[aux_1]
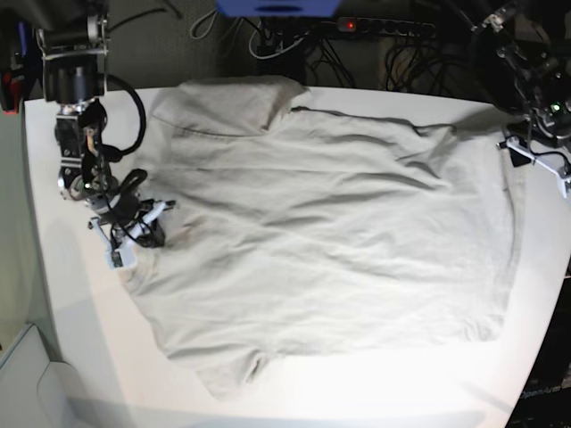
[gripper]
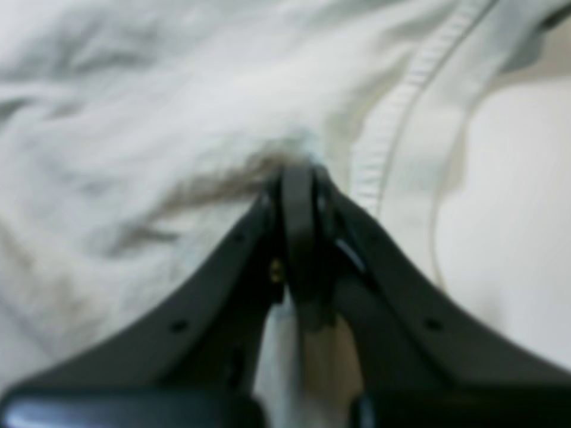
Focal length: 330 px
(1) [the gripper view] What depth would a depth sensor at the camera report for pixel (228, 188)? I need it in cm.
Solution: 11.8
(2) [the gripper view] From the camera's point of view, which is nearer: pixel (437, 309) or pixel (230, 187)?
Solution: pixel (437, 309)
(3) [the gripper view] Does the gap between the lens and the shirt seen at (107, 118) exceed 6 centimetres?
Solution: yes
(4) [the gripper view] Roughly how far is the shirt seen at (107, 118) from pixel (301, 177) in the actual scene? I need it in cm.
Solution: 8.2
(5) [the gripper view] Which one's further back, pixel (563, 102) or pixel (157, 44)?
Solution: pixel (157, 44)
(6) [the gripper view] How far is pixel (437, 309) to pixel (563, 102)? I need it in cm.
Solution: 9.3
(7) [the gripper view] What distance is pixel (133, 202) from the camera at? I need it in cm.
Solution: 12.0
